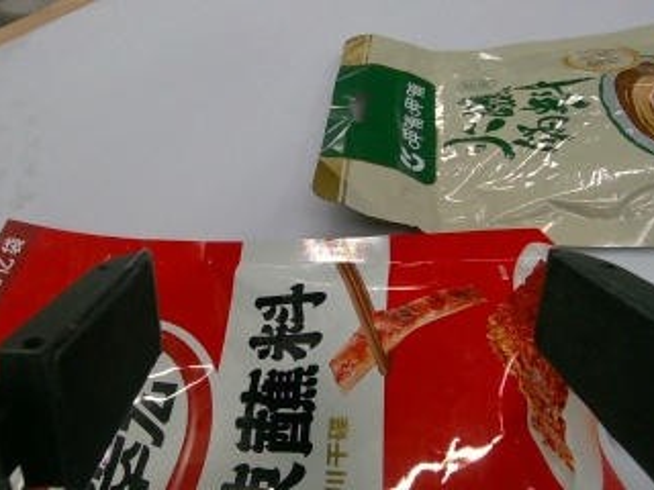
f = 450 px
From where this photo was taken, how far away is point column 144, row 356? Answer: roughly 8.7 centimetres
Which one is closer up, point column 469, row 29 or point column 548, row 388? Answer: point column 548, row 388
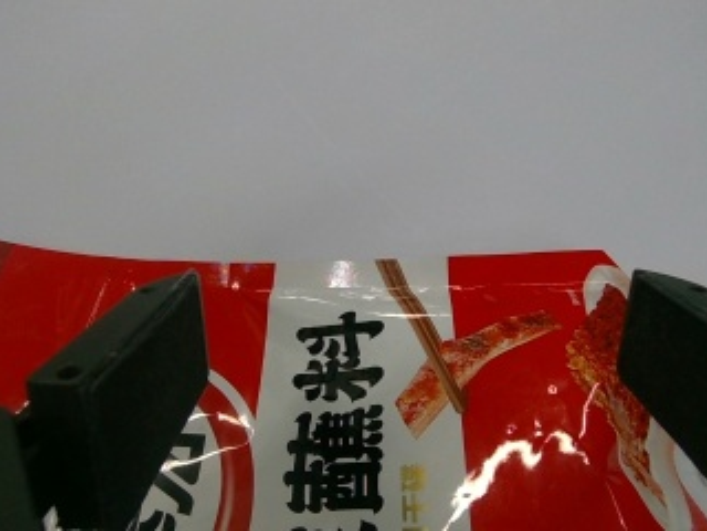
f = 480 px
From where this photo was taken, how far away is point column 606, row 337? Answer: roughly 13.3 centimetres
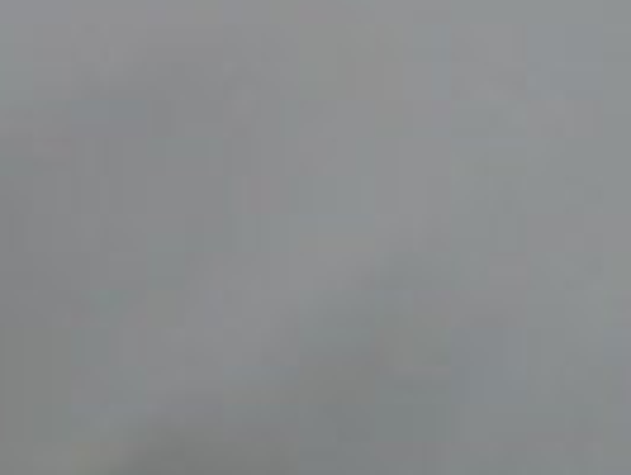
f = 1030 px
From where this photo was taken, how far away is point column 116, row 472? Answer: roughly 14.6 centimetres
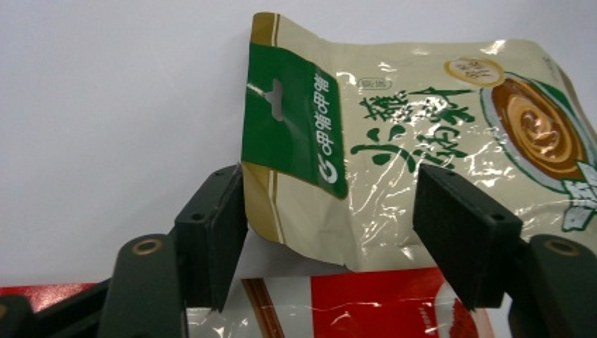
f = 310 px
From where this photo was taken, how far away is point column 272, row 119? Answer: roughly 12.9 centimetres
